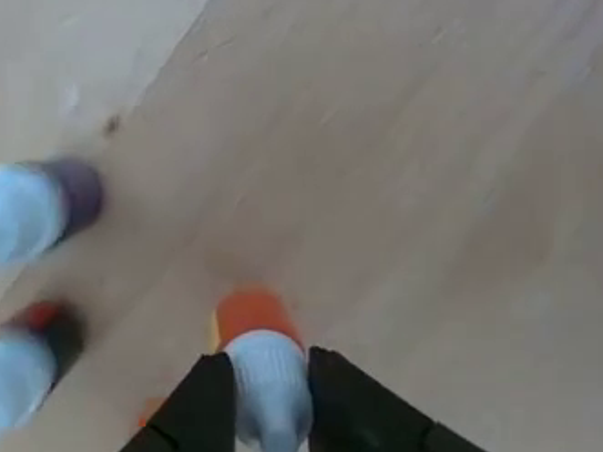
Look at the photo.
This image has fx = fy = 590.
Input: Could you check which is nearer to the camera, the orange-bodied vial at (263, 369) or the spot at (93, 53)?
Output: The orange-bodied vial at (263, 369).
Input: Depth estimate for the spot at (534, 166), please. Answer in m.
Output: 0.141m.
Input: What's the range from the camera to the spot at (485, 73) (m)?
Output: 0.137m.
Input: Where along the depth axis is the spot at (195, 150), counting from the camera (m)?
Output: 0.136m.
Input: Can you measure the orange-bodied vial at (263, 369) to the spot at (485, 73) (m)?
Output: 0.082m.
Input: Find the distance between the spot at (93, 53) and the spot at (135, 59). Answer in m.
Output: 0.010m.
